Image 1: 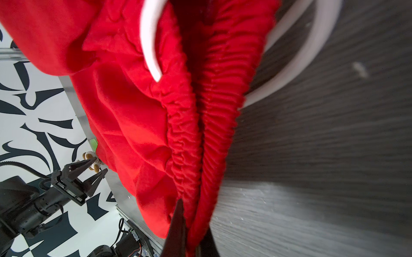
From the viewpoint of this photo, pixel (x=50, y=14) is 9.3 cm away.
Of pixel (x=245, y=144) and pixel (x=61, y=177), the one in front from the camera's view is pixel (x=245, y=144).
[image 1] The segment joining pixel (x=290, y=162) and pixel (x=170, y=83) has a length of 7.5 cm.
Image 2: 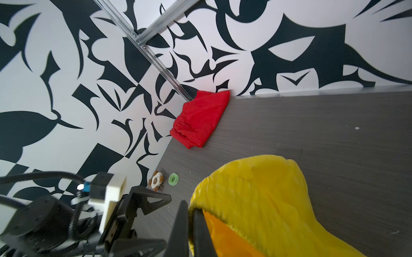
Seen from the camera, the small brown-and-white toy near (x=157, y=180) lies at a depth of 65.5 cm.
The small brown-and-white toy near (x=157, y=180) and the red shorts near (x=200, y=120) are 32.9 cm apart.
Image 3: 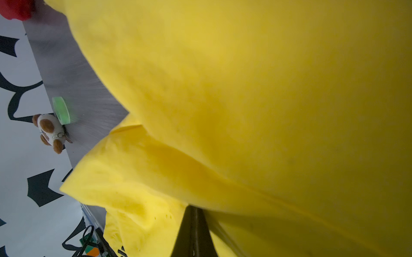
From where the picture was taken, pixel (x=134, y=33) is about 6.2 cm away.
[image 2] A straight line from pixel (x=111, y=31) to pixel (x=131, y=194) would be 67.2 cm long.
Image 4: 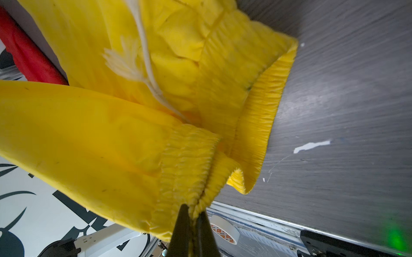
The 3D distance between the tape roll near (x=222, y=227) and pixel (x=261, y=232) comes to 11.3 cm.
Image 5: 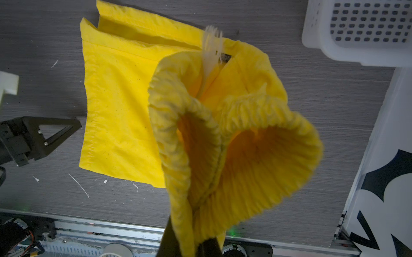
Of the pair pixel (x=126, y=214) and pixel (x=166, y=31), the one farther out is pixel (x=126, y=214).
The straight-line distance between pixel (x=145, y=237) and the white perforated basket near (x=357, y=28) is 62.9 cm.
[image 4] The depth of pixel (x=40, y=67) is 41.4 cm.
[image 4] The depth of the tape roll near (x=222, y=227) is 40.6 cm.
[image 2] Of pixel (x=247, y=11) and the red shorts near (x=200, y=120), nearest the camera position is pixel (x=247, y=11).
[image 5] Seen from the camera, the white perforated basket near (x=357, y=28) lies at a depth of 26.8 cm.
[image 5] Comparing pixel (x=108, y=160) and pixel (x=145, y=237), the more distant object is pixel (x=145, y=237).
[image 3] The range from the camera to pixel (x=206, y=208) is 8.0 cm.
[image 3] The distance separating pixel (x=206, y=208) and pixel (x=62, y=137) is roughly 40.0 cm.
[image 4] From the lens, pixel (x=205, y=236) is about 6.6 cm away.
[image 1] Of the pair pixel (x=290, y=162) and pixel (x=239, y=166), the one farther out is pixel (x=239, y=166).
